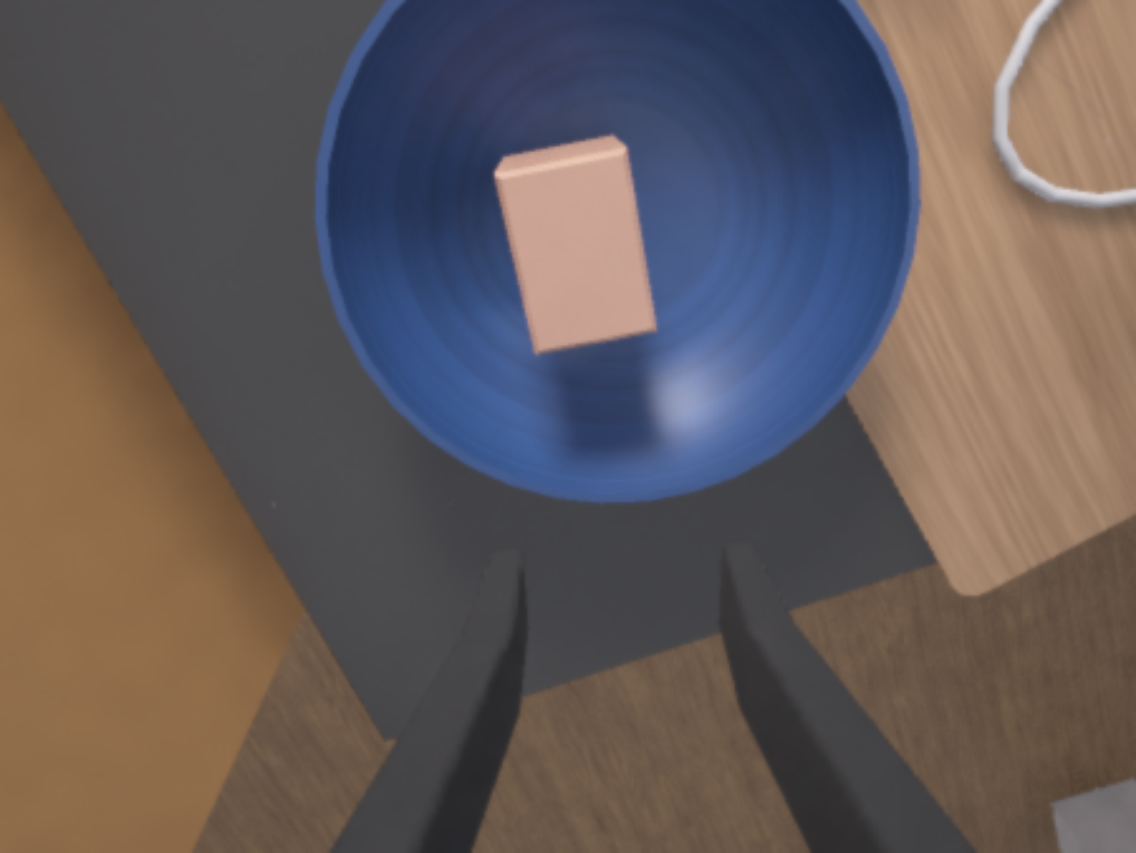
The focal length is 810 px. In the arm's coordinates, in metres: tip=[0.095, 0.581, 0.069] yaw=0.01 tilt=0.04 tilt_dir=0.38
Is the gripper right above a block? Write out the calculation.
Block: at (576, 243)
Spot straight below the gripper: (582, 309)
Gap right in the image ≈ -0.003 m
Gap up in the image ≈ 0.032 m
Image right, in the arm's axes = (cos(yaw), sin(yaw)) = (cos(0.01), sin(0.01)) = (1.000, 0.010)
Image up, in the arm's axes = (-sin(yaw), cos(yaw)) = (-0.010, 1.000)
Move = gap right × image right + gap up × image up = -0.003 × (1.000, 0.010) + 0.032 × (-0.010, 1.000) = (-0.003, 0.032) m
Goal = tip + move = (0.095, 0.581) + (-0.003, 0.032) = (0.092, 0.613) m
Length of the move = √((-0.003)² + 0.032²) = 0.032 m
Lined up (within 0.02 m)? 0.032 ≥ 0.02, so no
